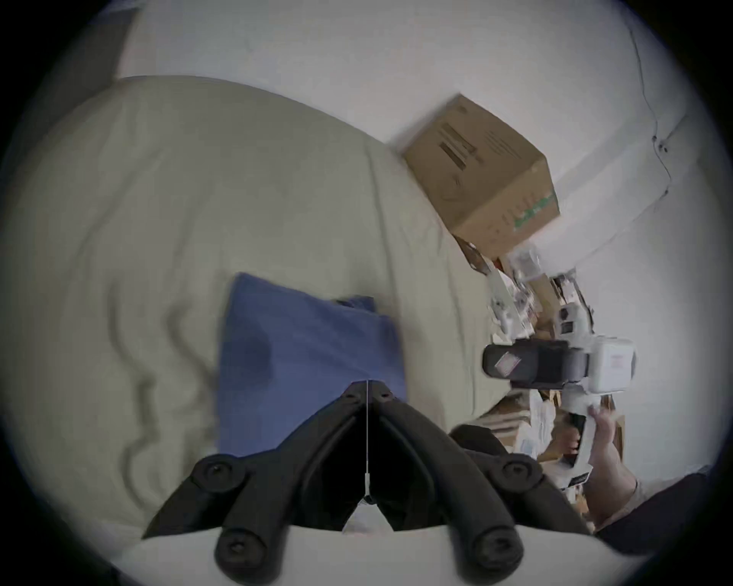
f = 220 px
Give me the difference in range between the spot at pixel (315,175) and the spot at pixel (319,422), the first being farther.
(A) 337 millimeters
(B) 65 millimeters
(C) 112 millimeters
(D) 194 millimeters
(A) 337 millimeters
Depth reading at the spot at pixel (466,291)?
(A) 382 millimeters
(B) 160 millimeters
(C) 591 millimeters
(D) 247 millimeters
(C) 591 millimeters
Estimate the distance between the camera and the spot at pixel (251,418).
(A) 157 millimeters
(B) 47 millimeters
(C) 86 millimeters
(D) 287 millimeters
(A) 157 millimeters
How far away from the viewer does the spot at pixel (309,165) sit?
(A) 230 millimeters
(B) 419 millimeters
(B) 419 millimeters
